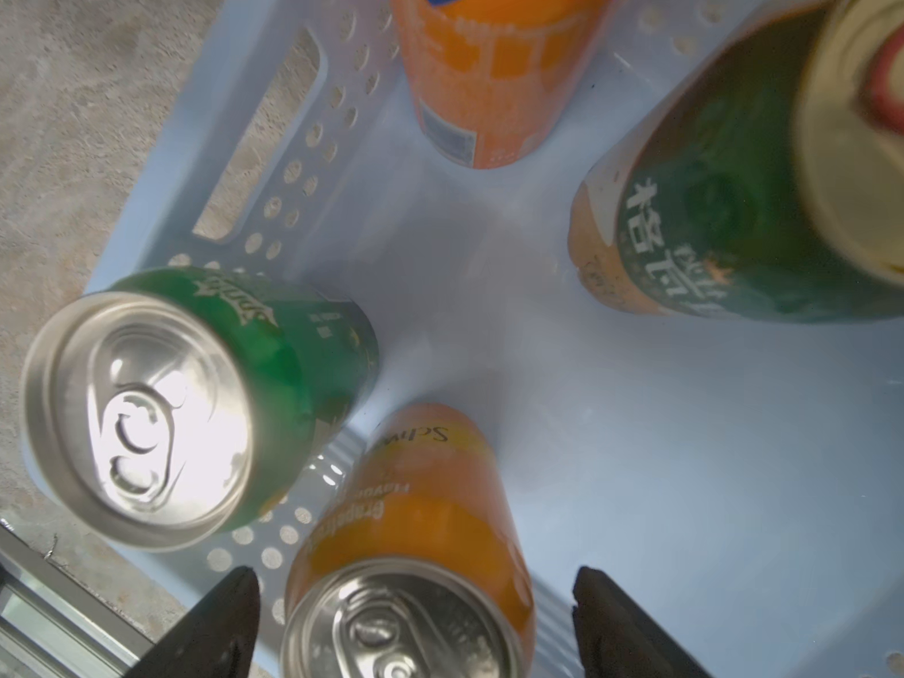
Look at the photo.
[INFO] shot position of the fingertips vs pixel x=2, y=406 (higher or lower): lower
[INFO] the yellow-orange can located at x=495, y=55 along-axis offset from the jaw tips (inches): 1.9
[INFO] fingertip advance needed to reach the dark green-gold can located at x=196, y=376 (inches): 0.3
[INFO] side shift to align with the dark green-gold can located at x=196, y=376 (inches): left 1.8
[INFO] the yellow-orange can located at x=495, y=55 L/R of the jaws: right
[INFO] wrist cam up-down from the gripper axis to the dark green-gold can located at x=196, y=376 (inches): up 1.9
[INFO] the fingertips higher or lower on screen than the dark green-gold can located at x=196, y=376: lower
